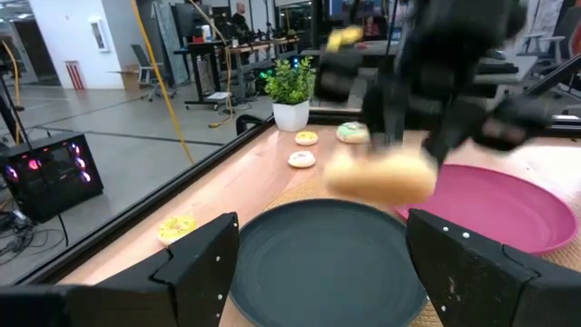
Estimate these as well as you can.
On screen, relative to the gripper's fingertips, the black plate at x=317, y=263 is lower.
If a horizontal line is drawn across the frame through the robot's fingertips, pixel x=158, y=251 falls below it.
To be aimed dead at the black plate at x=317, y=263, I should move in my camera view down.
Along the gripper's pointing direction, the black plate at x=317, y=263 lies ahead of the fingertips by 15 cm.
